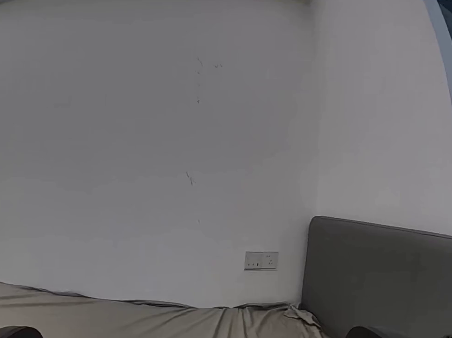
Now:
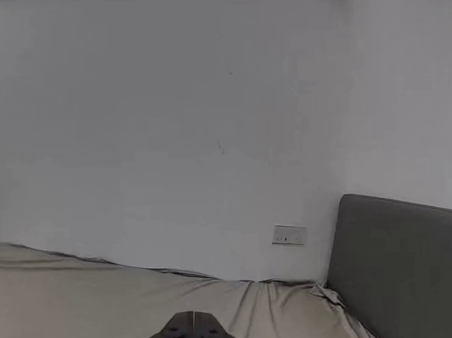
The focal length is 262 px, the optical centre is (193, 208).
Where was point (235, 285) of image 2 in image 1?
[209, 313]
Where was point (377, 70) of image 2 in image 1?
[343, 93]
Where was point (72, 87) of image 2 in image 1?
[39, 117]
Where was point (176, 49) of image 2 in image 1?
[143, 78]
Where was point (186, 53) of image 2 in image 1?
[153, 81]
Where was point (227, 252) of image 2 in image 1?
[199, 280]
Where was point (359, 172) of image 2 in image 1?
[328, 195]
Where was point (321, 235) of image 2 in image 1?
[292, 258]
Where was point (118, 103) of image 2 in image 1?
[85, 134]
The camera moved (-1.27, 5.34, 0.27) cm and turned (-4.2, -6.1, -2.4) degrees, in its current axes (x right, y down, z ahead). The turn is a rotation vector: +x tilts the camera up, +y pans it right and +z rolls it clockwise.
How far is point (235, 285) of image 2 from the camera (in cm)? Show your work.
In image 1: (209, 313)
Lens distortion: too large to triangulate
Depth ≈ 122.3 cm
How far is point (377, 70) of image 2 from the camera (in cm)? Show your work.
In image 1: (343, 93)
Lens distortion: too large to triangulate
Depth ≈ 91.8 cm
